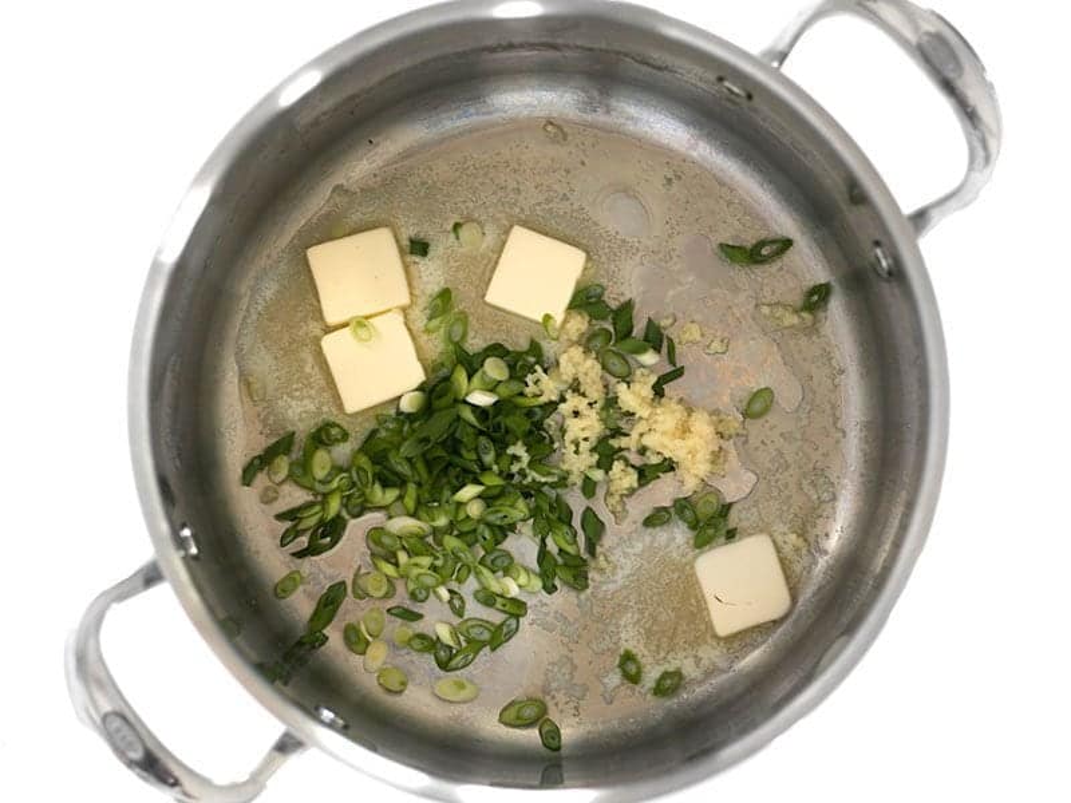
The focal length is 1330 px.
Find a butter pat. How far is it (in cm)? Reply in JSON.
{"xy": [359, 276], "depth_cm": 44.5}
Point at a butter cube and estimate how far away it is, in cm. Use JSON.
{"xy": [743, 585], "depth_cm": 45.0}
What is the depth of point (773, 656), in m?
0.454
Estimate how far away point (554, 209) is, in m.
0.461
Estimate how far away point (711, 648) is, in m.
0.456
